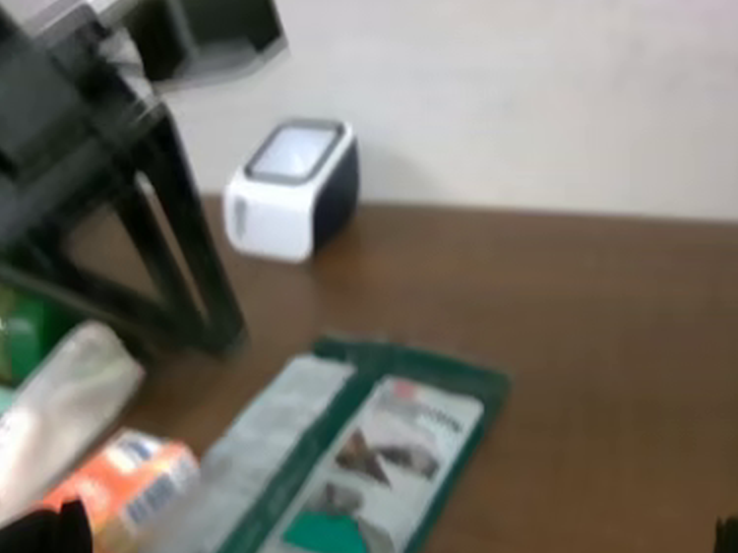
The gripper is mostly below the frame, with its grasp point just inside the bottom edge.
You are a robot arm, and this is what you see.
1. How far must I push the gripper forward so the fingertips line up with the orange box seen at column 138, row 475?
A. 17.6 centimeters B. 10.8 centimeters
A
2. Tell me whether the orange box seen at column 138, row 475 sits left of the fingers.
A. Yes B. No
A
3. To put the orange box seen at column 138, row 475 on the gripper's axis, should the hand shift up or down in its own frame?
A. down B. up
A
